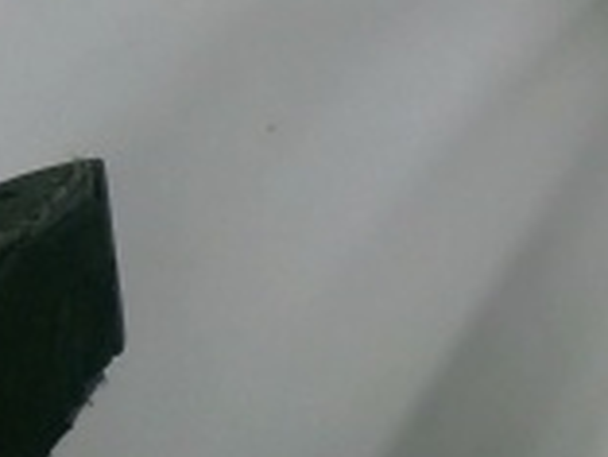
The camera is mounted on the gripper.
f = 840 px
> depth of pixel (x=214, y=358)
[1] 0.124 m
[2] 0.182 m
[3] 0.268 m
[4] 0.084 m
2
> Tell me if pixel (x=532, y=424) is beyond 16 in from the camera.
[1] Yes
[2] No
2
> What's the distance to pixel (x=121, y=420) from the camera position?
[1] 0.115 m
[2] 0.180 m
2
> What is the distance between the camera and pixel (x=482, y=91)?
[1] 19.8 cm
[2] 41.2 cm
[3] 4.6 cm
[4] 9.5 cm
1
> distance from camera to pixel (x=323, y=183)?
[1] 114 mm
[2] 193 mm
2
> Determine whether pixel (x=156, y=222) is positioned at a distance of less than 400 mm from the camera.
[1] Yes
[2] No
1
